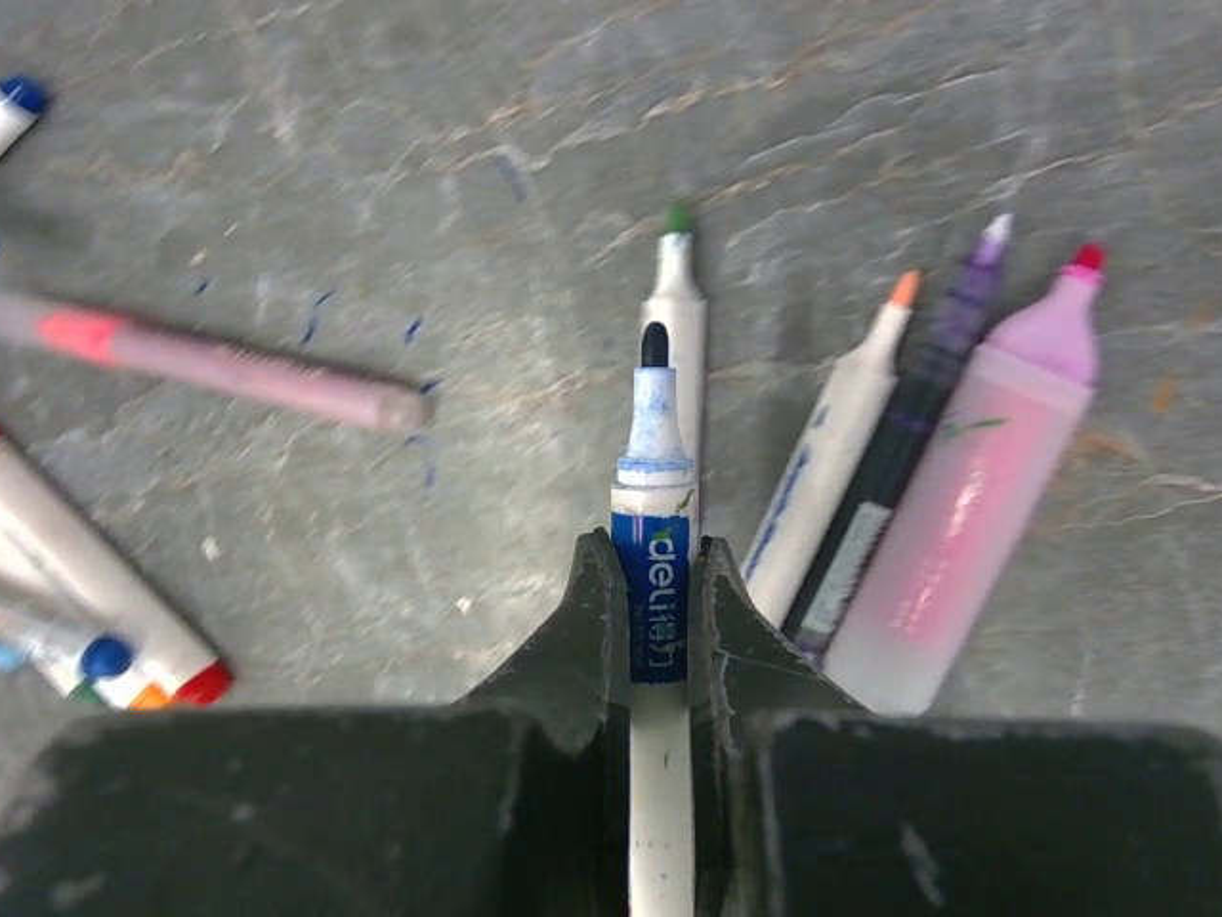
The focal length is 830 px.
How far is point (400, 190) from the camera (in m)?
0.190
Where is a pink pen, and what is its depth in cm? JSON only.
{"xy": [356, 400], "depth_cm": 19.0}
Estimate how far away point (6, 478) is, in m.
0.216
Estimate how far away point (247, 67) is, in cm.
19.4
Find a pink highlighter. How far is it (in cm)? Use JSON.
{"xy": [1020, 402], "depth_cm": 15.7}
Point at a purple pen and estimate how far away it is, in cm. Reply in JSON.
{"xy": [957, 319], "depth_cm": 16.4}
